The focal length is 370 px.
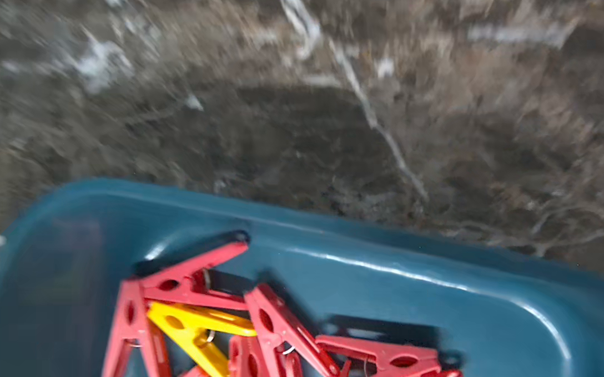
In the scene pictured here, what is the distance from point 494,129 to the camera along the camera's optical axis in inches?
6.51

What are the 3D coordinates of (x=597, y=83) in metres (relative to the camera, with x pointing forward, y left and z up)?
(0.154, -0.131, 0.043)

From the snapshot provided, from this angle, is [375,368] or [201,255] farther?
[201,255]

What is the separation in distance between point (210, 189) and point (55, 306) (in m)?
0.080

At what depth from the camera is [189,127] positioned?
0.691ft

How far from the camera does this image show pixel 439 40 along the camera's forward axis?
0.578ft

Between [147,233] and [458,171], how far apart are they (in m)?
0.151

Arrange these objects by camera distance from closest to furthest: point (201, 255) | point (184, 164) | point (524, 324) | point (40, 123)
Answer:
point (524, 324), point (201, 255), point (184, 164), point (40, 123)

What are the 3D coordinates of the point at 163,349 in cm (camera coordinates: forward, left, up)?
(19.5, 6.9, -7.7)

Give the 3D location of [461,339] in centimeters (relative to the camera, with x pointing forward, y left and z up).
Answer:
(15.9, -7.3, -6.5)

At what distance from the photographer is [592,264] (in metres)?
0.148

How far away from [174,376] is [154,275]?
5.2 cm

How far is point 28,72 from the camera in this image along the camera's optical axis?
0.797 feet

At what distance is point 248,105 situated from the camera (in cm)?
20.2

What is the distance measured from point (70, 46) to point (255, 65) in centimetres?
11.1

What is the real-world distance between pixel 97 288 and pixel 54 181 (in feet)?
0.273

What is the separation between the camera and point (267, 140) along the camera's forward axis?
0.648ft

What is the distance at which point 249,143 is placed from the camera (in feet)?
0.656

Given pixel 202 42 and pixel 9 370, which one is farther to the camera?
pixel 202 42

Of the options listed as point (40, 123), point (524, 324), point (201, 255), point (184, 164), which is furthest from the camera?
point (40, 123)

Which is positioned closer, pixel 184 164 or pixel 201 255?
pixel 201 255

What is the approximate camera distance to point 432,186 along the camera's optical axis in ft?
0.563

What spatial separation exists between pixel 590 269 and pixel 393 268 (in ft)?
0.286
